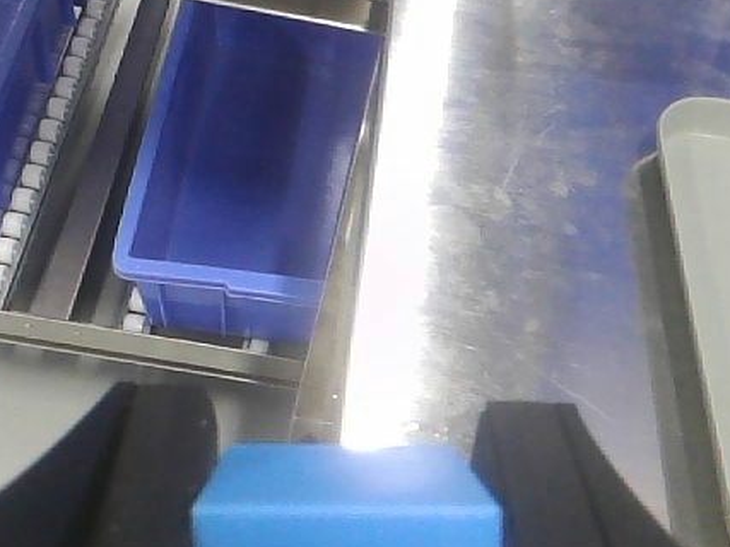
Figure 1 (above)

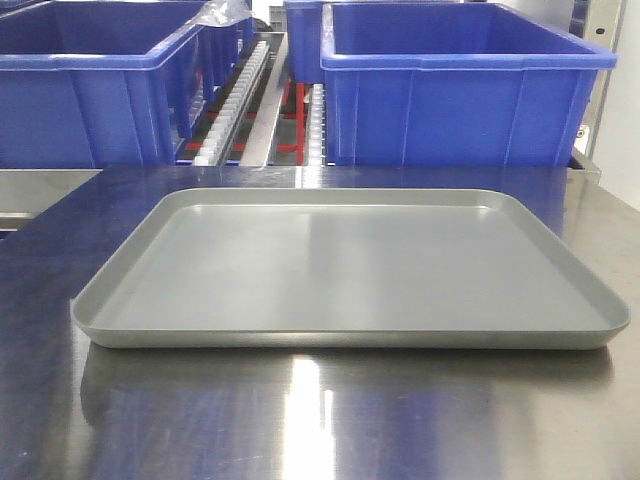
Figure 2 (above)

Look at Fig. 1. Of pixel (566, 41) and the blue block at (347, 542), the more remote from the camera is pixel (566, 41).
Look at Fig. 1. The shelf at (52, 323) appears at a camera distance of 92 cm.
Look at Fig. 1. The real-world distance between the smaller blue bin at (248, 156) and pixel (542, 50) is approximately 63 cm.
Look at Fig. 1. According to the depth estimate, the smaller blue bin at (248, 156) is 104 cm from the camera.
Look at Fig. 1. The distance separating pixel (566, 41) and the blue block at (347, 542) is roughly 41 cm.
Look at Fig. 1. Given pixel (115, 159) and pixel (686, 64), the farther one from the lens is pixel (115, 159).
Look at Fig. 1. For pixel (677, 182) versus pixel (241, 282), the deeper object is pixel (241, 282).
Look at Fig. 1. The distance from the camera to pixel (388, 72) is 42 cm.
